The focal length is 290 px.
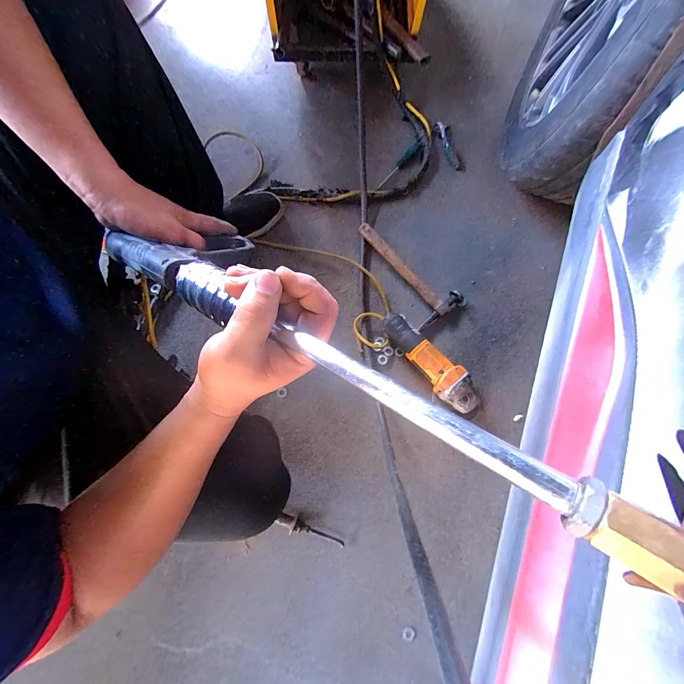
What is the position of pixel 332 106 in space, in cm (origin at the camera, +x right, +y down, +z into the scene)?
(-2.9, -69.9, 85.1)

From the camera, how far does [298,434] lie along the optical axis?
0.651 metres

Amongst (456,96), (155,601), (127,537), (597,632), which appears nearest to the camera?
(597,632)

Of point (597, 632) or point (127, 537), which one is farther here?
point (127, 537)

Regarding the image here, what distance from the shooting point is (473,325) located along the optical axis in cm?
71.9

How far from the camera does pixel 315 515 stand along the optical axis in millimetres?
615

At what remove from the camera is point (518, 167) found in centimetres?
60.1

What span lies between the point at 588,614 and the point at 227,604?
2.155 ft

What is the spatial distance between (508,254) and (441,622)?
0.780 meters

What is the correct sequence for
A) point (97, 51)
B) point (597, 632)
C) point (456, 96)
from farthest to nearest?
point (456, 96) > point (97, 51) > point (597, 632)

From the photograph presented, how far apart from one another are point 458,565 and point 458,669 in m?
0.499

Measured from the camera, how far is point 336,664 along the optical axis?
1.849 ft

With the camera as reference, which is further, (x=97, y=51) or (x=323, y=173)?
(x=323, y=173)

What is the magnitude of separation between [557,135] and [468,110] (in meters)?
0.537

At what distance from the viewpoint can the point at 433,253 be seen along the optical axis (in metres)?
0.758

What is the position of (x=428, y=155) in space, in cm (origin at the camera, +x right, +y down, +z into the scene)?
(24.4, -52.6, 80.8)

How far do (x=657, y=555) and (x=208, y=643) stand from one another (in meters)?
0.792

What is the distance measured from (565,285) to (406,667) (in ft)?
2.428

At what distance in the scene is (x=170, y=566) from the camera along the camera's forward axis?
1.928 ft

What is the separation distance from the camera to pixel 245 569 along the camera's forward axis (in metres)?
0.590

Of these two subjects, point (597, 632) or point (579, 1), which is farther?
point (579, 1)

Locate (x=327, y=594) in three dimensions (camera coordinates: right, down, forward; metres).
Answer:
(-0.029, 0.515, 0.586)

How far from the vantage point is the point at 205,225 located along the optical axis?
0.397 meters
